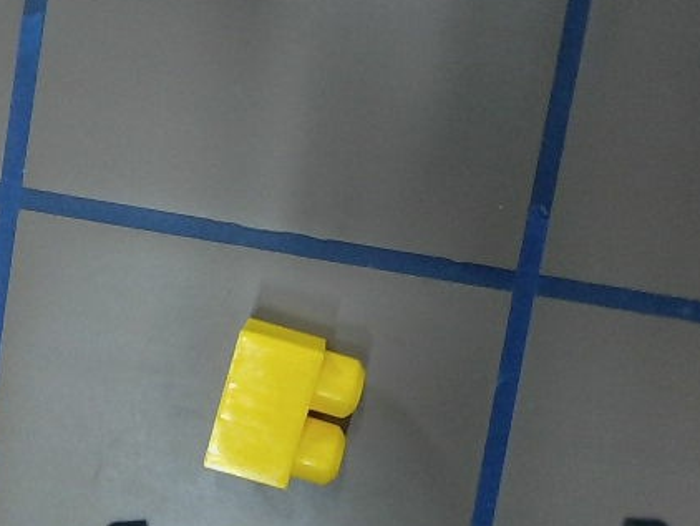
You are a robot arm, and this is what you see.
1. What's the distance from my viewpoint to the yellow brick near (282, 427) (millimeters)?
325 mm
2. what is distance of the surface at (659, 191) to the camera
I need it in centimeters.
34.7 cm
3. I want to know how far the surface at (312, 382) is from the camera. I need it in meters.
0.324 m
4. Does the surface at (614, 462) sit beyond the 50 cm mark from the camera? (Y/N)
N
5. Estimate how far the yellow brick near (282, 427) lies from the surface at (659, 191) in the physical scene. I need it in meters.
0.196 m
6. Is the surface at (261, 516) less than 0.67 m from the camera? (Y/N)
Y
